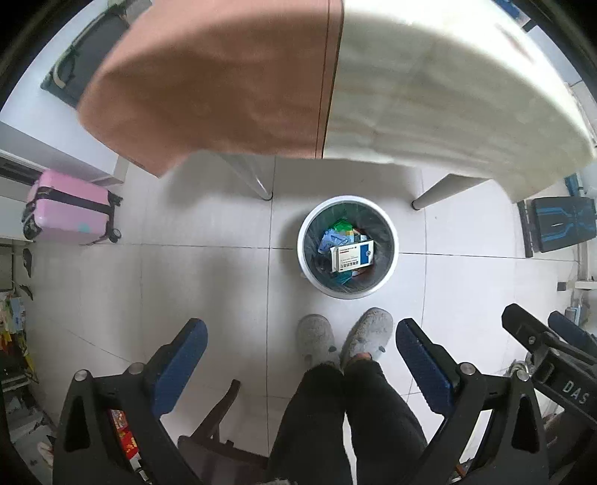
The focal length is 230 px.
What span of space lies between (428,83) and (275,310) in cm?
86.1

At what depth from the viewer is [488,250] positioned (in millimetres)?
819

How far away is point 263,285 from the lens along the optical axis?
0.893m

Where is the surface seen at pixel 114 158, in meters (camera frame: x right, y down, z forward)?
(-0.975, -0.500, 0.830)

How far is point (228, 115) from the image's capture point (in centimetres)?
27.8

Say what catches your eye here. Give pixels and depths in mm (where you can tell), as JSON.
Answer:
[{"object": "round trash bin", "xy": [348, 247], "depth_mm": 646}, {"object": "pink suitcase", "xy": [71, 209]}, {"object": "tiled floor", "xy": [187, 284], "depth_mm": 921}]

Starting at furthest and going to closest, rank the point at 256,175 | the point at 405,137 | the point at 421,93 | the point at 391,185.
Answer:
the point at 391,185
the point at 256,175
the point at 405,137
the point at 421,93

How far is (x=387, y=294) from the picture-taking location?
85.0 cm

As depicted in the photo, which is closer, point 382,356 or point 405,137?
point 405,137

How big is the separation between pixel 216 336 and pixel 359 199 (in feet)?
2.578

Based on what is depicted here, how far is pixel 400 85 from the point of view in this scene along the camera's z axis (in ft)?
0.665

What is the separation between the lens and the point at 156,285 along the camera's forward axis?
3.064 ft

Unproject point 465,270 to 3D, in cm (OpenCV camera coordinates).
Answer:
(73.8, 7.4, 82.3)

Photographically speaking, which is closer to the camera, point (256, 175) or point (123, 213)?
point (256, 175)

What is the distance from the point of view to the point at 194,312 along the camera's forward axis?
0.911 meters

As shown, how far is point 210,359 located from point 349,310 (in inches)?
25.68

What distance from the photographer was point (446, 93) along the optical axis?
191mm

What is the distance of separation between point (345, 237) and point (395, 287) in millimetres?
332
